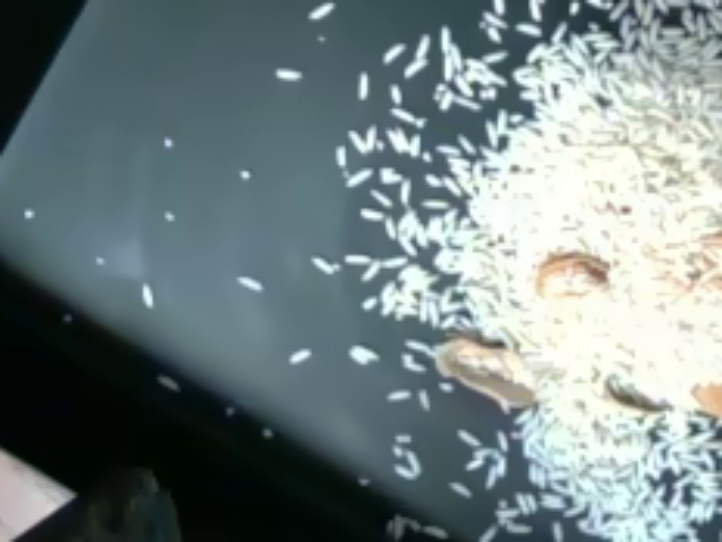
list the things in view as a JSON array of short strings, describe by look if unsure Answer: ["white rice-like grains", "dark smooth tray-like surface", "brownish and tan pieces in the pile", "pale patch in the bottom left corner", "dark object at the bottom left edge"]
Work out how far the black tray at (48, 70) is from the camera's viewpoint. Reply in plain English. Answer: The depth is 26.4 centimeters.
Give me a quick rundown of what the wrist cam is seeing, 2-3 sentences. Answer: There's a heap of white rice-like grains on a dark, smooth surface, bunched up on the right and thinning out to loose grains toward the left. A few brownish and tan pieces are partly buried in the heap. The middle of the pile is overexposed, and the lower left is mostly black with a pale patch in the corner.
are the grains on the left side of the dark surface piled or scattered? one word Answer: Scattered
